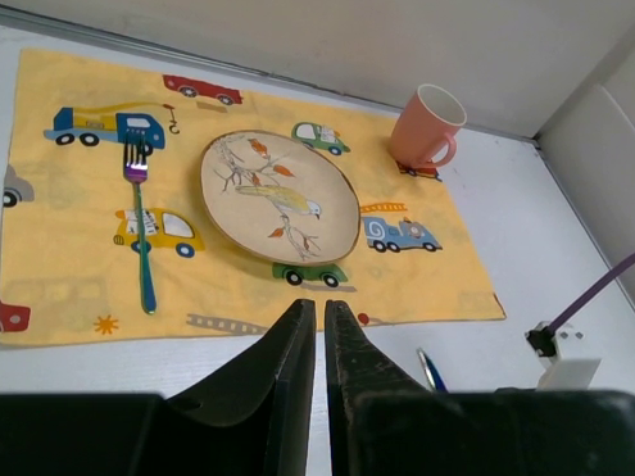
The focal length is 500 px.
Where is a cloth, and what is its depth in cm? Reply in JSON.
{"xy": [69, 262], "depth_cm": 44.0}
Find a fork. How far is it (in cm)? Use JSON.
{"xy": [135, 153], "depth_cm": 53.8}
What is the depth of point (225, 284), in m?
0.50
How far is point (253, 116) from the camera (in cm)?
66.4
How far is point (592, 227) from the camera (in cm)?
93.8
